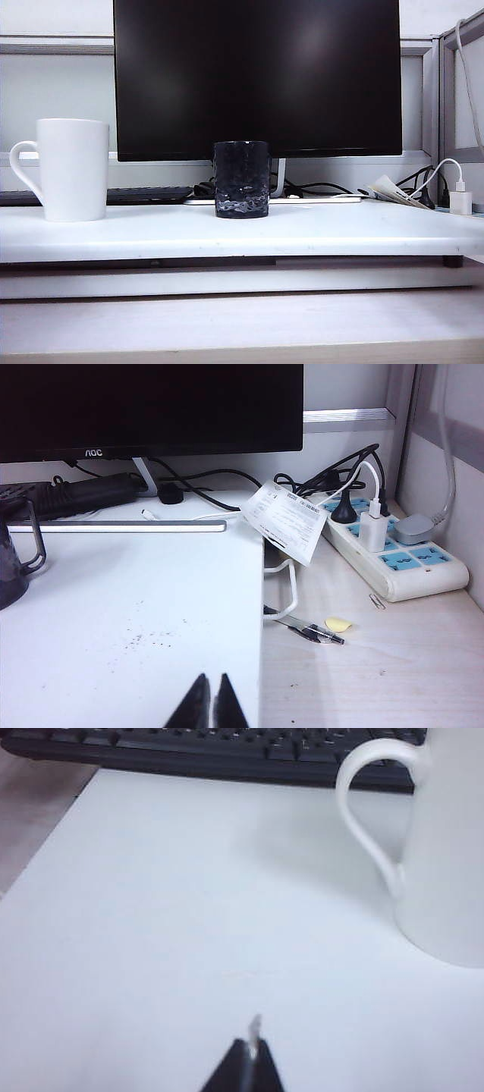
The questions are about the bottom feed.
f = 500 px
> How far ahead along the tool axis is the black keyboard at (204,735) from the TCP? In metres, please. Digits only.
0.347
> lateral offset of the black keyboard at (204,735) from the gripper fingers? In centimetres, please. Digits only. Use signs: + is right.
-7.5
